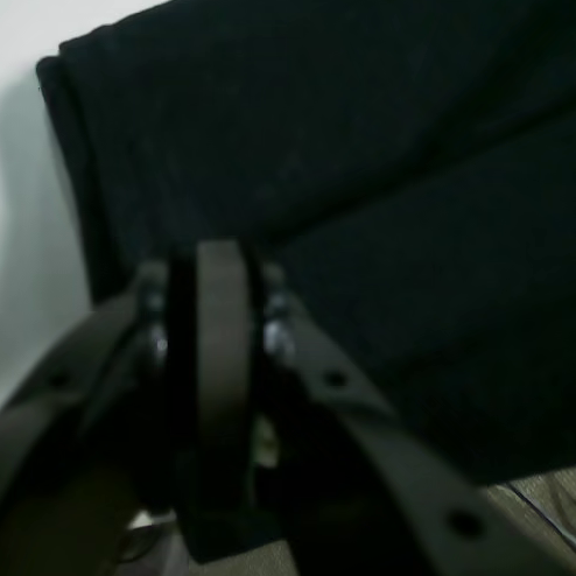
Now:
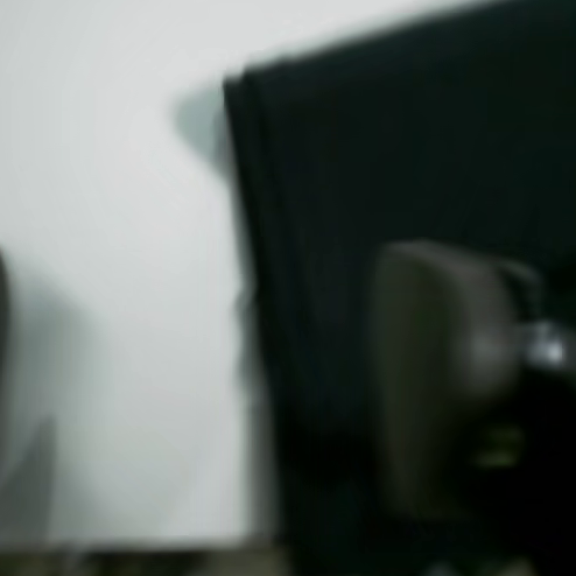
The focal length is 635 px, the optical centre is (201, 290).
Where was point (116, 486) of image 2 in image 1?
hidden
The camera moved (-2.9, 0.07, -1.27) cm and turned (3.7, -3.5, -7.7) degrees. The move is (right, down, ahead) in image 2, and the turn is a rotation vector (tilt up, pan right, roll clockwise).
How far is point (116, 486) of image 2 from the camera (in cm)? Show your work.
Match in image 1: hidden, so can't triangulate
Depth ≈ 24.8 cm
